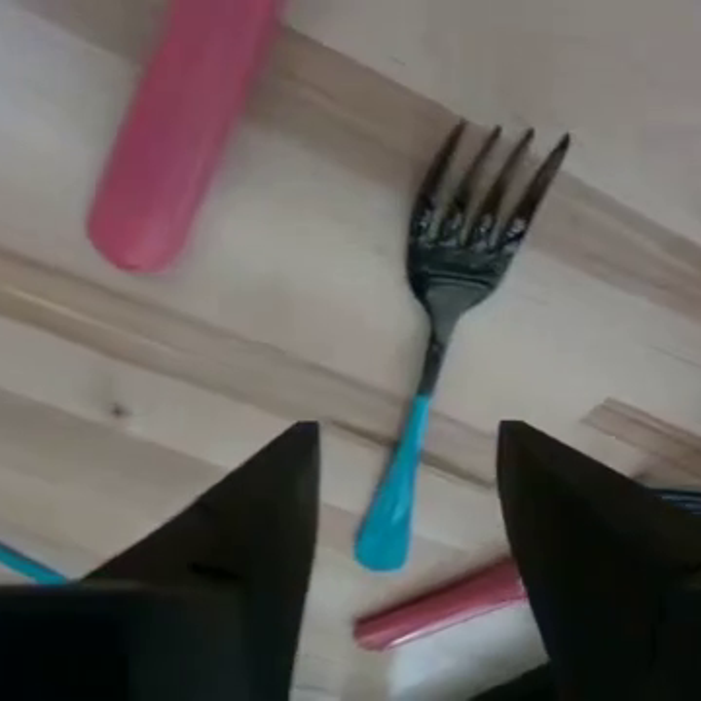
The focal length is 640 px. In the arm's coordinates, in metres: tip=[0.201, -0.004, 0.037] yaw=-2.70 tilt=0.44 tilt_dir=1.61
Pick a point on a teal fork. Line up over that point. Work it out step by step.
Teal fork: pixel (439, 302)
Going straight down, the gripper lands at: (446, 294)
Gap right in the picture ≈ -0.002 m
Gap up in the picture ≈ -0.002 m
Picture right, in the arm's axes = (cos(yaw), sin(yaw)) = (cos(-2.70), sin(-2.70)) = (-0.904, -0.427)
Picture up, in the arm's axes = (-sin(yaw), cos(yaw)) = (0.427, -0.904)
Move = gap right · picture right + gap up · picture up = -0.002 · (-0.904, -0.427) + (-0.002) · (0.427, -0.904) = (0.001, 0.003) m
Target = tip + move = (0.201, -0.004) + (0.001, 0.003) = (0.202, -0.001) m
Distance to move = √(0.001² + 0.003²) = 0.003 m
Lined up before moving (within 0.02 m)? 0.003 < 0.02, so yes
